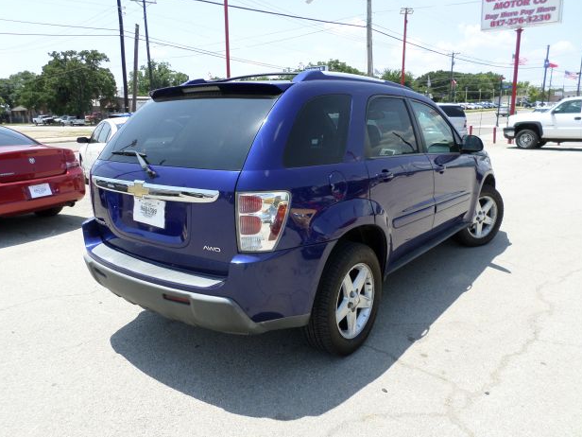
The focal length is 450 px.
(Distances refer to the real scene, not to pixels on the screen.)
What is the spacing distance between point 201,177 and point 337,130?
970mm

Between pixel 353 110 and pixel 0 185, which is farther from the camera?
pixel 0 185

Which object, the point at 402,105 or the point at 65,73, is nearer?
the point at 402,105

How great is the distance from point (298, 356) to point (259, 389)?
0.42 metres

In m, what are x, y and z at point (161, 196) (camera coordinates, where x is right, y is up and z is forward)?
(-0.73, 0.13, 2.56)

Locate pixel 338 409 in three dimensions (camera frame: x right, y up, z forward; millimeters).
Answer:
(261, -1041, 2478)

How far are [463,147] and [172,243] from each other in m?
3.06

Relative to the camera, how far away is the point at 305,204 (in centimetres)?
247

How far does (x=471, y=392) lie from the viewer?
2607 mm

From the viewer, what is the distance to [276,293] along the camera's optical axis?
7.94 feet

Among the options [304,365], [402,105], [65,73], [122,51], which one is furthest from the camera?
[65,73]

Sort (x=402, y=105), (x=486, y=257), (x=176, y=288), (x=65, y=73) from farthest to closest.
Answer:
(x=65, y=73) > (x=486, y=257) > (x=402, y=105) > (x=176, y=288)

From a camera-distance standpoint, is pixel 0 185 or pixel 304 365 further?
pixel 0 185

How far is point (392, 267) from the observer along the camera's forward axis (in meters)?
3.41

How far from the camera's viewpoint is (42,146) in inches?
245

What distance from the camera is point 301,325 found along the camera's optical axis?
2.61m

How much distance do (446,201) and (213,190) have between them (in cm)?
254

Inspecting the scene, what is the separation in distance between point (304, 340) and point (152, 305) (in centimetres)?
109

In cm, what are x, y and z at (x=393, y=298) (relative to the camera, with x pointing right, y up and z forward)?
(88, -69, 390)

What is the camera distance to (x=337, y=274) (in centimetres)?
270

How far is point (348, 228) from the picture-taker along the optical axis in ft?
8.94

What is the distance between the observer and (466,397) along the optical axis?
256 cm

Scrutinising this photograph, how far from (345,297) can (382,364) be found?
490mm
